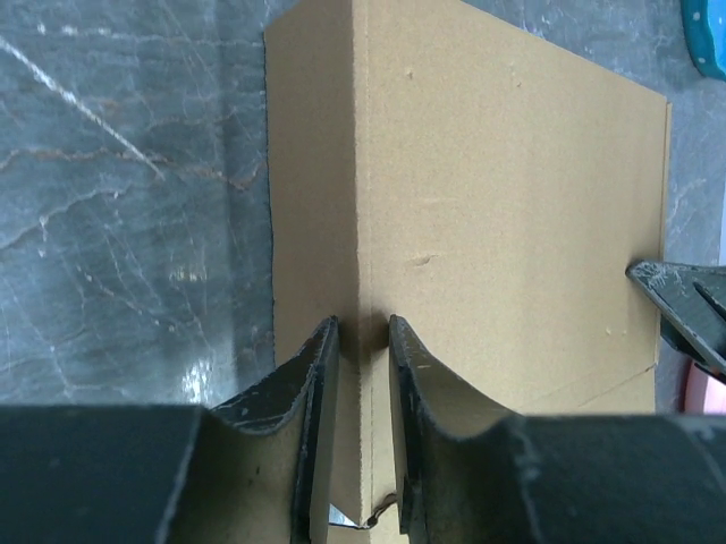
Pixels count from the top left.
Seen from the camera, the spot at pixel (404, 51) lies at a depth of 14.8 cm.
From the lens, the spot at pixel (112, 251) is about 14.9 cm away.
Relative to the camera, the spot at pixel (165, 299) sits at a depth of 16.1 cm.
For the spot at pixel (390, 406) versus the spot at pixel (267, 162), the deeper object is the spot at pixel (267, 162).
The spot at pixel (112, 251) lies at a distance from the spot at pixel (227, 336) of about 5.2 cm.
